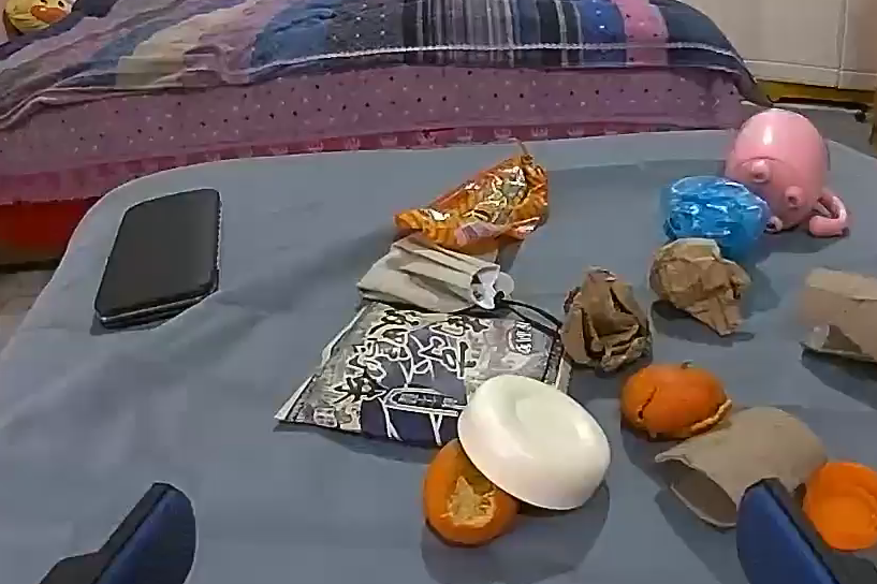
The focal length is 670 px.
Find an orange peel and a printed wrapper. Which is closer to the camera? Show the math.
Orange peel: pixel (467, 497), depth ≈ 22.9 cm
Printed wrapper: pixel (418, 361), depth ≈ 30.8 cm
Comparison: 22.9 < 30.8
Closer to the camera: orange peel
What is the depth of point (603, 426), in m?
0.282
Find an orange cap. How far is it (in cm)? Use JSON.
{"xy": [848, 502], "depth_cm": 22.8}
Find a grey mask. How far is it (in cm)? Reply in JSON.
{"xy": [423, 276], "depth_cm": 36.8}
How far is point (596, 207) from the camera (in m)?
0.464
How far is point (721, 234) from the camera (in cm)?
36.1
